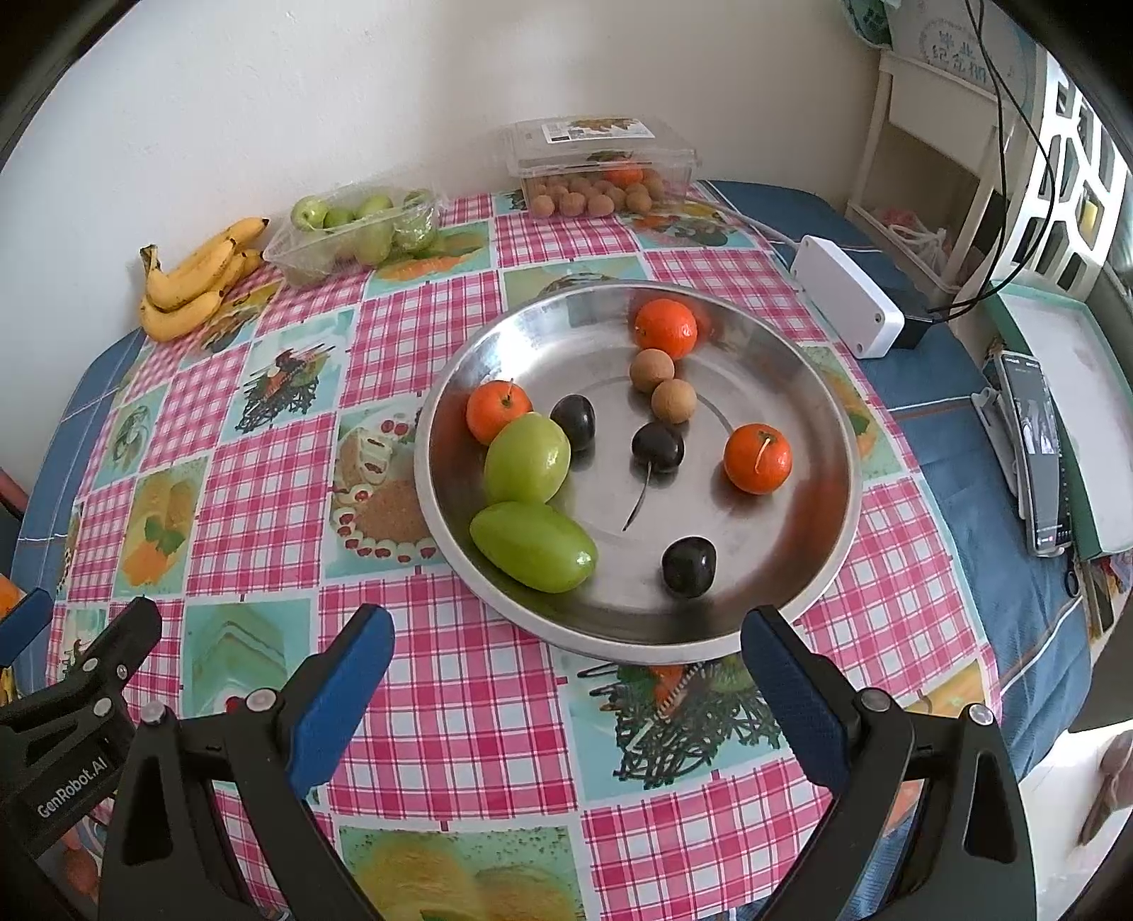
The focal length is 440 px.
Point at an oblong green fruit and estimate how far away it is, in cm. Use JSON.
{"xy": [532, 542], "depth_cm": 18.2}
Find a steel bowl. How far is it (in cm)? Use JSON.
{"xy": [780, 545], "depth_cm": 20.3}
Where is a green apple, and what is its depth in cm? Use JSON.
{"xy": [309, 212], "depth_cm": 33.9}
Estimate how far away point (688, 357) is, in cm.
26.9
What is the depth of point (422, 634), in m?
0.196
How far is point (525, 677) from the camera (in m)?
0.184
